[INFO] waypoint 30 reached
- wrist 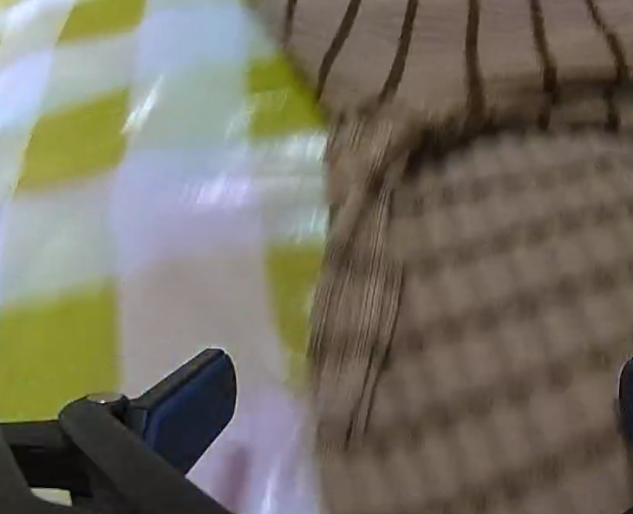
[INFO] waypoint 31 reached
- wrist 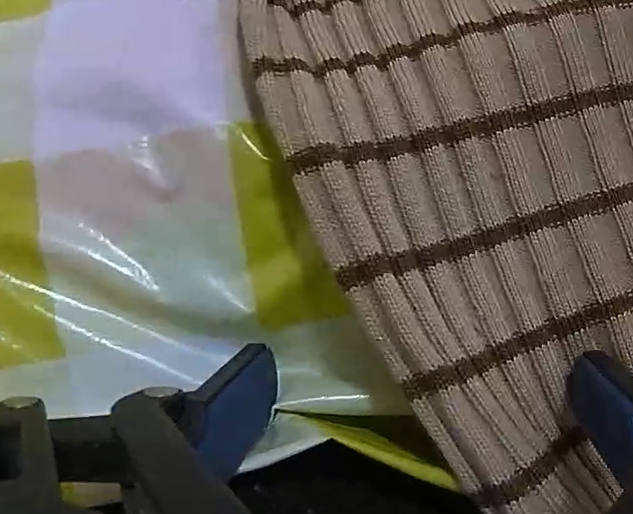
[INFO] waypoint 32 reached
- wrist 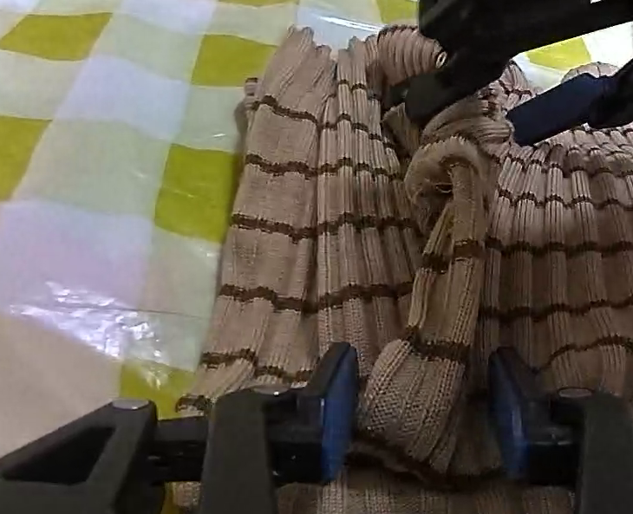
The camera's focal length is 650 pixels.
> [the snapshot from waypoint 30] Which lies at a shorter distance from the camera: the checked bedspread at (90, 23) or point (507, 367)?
point (507, 367)
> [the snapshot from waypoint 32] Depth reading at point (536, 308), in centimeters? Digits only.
17.6
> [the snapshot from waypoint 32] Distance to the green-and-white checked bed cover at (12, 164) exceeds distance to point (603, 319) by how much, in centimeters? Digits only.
6.3
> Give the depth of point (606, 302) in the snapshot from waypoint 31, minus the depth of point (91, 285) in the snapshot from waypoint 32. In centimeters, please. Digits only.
-5.0
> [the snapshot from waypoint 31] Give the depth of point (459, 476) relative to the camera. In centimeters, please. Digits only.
13.7
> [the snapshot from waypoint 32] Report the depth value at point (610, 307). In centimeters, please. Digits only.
17.1
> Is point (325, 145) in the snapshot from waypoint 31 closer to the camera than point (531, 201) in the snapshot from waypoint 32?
Yes.
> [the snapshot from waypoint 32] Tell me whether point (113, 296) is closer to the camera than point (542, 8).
No.
